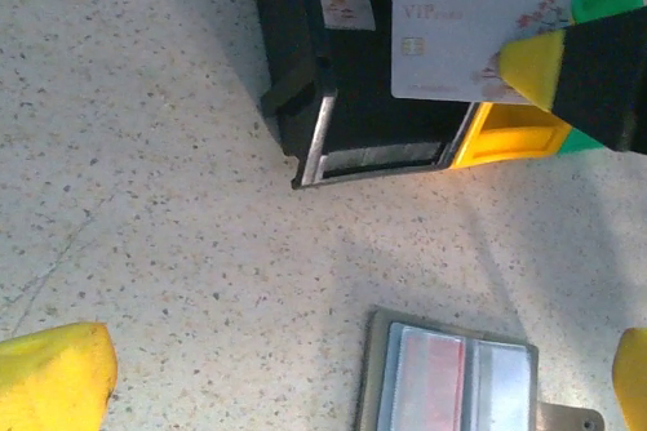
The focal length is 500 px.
If someone blew on the whitish credit card seen at <478, 41> from the side facing away from the middle of the photo, which way would it drift in the image, left or right?
Answer:
left
Is the horizontal gap from the whitish credit card seen at <478, 41> to the left edge bigger than half the image width?
Answer:
yes
